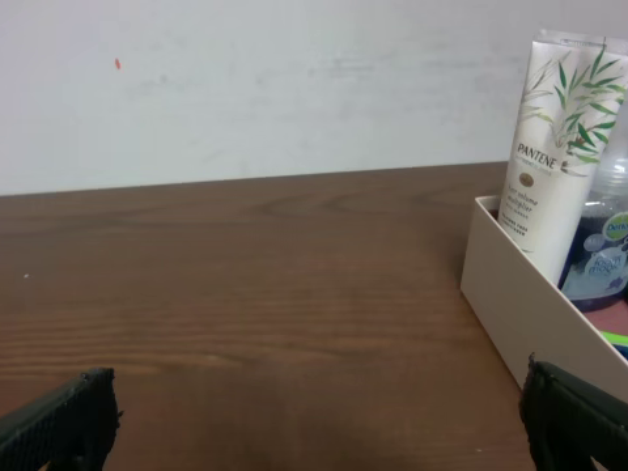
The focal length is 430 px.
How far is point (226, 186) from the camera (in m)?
0.595
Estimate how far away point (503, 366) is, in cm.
30.7
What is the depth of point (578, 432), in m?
0.067
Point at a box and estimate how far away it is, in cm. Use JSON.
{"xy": [533, 321], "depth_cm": 26.2}
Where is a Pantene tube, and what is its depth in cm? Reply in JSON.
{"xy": [582, 66], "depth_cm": 23.5}
